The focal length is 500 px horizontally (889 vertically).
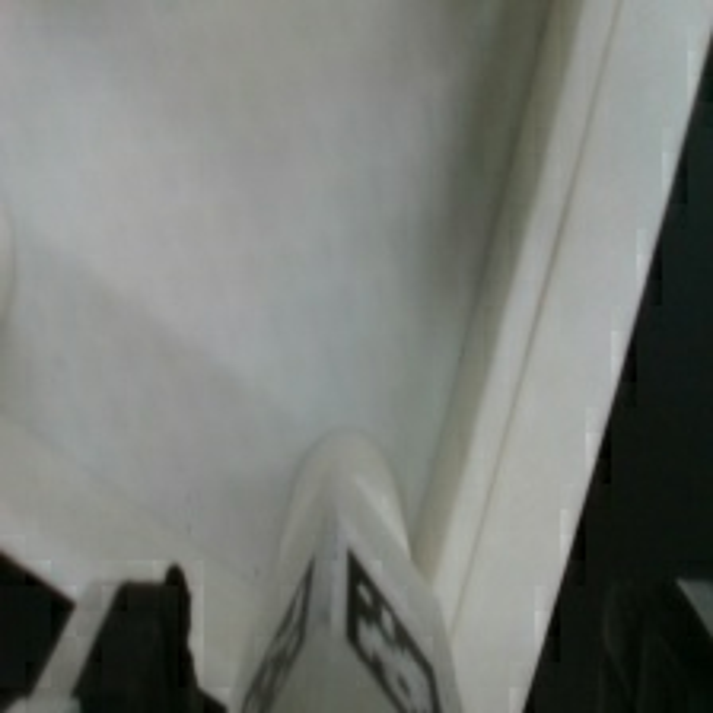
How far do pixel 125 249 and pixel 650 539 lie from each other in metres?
0.159

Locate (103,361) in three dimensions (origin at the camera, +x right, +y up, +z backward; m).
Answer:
(-0.072, -0.002, -0.141)

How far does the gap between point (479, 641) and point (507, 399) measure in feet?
0.112

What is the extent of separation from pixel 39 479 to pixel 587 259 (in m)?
0.141

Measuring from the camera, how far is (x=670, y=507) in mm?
150

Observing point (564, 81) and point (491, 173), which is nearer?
point (564, 81)

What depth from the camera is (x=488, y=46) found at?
137mm

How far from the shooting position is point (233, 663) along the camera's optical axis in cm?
12.5

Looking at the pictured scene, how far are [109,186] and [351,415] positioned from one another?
0.246 feet

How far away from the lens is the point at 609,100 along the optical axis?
114 millimetres

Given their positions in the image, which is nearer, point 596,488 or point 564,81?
point 564,81

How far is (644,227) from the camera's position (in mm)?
116

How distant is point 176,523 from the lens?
146mm

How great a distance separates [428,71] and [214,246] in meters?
0.065

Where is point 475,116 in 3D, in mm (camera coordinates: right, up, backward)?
(31, 36, -139)

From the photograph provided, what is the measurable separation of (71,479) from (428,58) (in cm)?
11.7

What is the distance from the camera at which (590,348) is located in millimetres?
117

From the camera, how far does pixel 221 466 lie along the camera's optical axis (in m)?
0.145

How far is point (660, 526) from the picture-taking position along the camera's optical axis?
0.494ft

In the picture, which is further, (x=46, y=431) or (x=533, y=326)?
(x=46, y=431)

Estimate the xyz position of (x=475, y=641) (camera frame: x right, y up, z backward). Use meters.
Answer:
(0.028, -0.040, -0.122)
